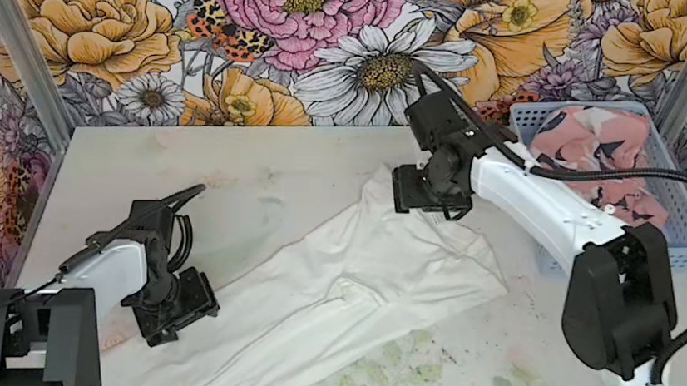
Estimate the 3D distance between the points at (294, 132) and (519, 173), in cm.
65.4
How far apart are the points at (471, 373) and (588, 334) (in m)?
0.36
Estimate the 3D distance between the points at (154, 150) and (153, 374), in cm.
47.6
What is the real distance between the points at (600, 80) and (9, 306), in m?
1.07
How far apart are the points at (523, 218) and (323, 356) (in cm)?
40.1
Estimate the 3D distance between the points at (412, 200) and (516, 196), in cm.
24.1
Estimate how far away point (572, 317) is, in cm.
61.6
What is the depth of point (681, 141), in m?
1.24
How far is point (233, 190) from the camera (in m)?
1.16
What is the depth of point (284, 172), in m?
1.18
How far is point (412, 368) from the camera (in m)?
0.93
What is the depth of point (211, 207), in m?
1.14
